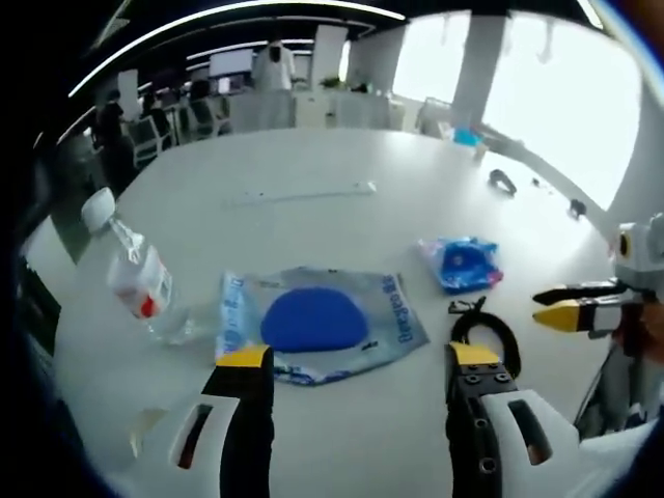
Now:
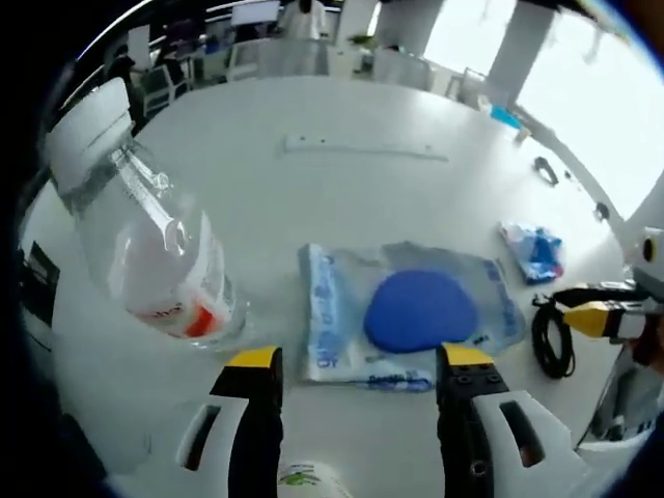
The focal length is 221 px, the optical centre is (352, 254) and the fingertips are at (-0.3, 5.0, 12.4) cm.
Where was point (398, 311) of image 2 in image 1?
[288, 321]
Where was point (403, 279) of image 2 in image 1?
[294, 296]
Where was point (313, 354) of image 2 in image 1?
[220, 343]
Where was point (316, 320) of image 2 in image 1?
[224, 321]
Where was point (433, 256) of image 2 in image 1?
[327, 276]
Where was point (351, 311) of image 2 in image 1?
[252, 321]
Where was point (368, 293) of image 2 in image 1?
[266, 307]
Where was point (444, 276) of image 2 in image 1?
[336, 291]
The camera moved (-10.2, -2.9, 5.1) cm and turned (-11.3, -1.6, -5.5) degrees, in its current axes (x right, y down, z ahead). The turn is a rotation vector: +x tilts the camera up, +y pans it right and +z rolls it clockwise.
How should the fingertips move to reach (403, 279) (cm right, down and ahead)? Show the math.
Match in image 1: (294, 296)
Lens distortion: small
Corrected for the turn = (294, 296) rotated by (11.3, 1.6, 5.5) degrees = (300, 247)
Parallax in x = 300 - 403 = -103 px
Pixels from centre = 300 - 352 = -52 px
Depth = (focal length * move right - pixels from centre * move ahead) / parallax = (221 * (-10.2) - (-52) * 5.1) / (-103) = (-2254.2 - (-265.2)) / (-103) = -1989 / (-103) = 19.3 cm
Right of the camera = (x - centre x) * depth / focal length = (403 - 352) * 19.3 / 221 = 4.5 cm
Down from the camera = (y - centre y) * depth / focal length = (279 - 254) * 19.3 / 221 = 2.2 cm
Offset = (right, down, depth) - fingertips = (4.5, 2.2, 19.3) - (-0.3, 5.0, 12.4) = (4.8, -2.8, 6.9) cm
Between the fingers? no
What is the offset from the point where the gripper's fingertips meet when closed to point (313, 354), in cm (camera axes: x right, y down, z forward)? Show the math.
Match in image 1: (220, 343)
Lens distortion: too large to triangulate
Estimated depth ~ 13.9 cm
Right of the camera ~ -2.7 cm
Down from the camera ~ 6.8 cm
Offset = (right, down, depth) - fingertips = (-2.7, 6.8, 13.9) - (-0.3, 5.0, 12.4) = (-2.4, 1.8, 1.5) cm
Between the fingers? maybe
